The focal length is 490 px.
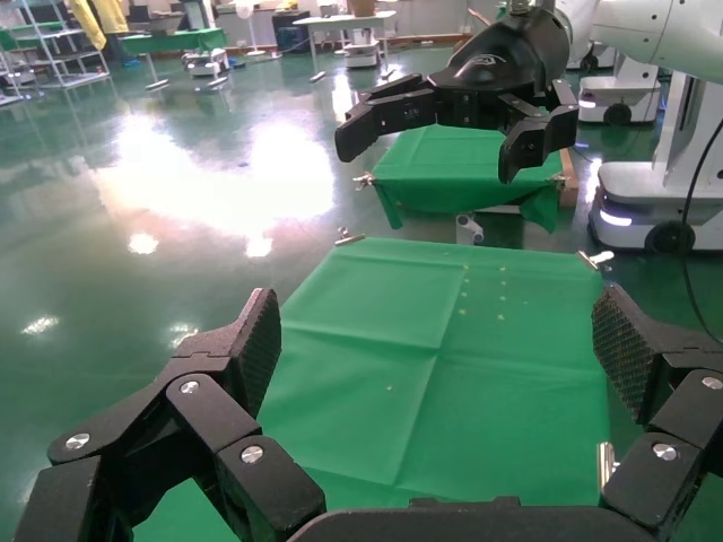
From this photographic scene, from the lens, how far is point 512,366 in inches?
29.91

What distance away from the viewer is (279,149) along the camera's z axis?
3785mm

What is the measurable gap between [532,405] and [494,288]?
0.975 ft

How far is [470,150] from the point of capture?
1.644 meters

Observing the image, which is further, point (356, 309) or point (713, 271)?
point (713, 271)

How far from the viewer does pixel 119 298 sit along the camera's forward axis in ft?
7.436

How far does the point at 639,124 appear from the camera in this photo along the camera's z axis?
3656 millimetres

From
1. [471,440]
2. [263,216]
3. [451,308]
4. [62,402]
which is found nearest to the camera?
[471,440]

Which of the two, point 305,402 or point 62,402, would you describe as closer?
point 305,402

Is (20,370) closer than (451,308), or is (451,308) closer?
(451,308)

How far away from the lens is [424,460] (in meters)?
0.639

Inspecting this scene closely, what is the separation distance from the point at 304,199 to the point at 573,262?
2244 mm

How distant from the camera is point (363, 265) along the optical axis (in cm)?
104.2

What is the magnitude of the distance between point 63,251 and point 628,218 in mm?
2747

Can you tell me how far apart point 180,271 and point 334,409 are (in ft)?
6.233

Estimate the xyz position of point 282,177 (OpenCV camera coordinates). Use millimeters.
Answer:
(-511, -616, 3318)

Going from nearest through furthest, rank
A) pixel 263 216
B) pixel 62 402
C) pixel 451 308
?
1. pixel 451 308
2. pixel 62 402
3. pixel 263 216

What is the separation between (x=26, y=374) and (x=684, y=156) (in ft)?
8.549

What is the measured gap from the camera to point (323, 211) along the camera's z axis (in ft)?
9.430

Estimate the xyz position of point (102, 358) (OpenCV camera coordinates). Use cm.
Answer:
(-97.7, 33.3, 194.1)

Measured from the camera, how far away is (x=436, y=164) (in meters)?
1.547

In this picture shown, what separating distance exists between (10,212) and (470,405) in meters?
3.263

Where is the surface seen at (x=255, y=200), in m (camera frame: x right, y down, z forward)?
(-0.631, -0.427, 3.045)
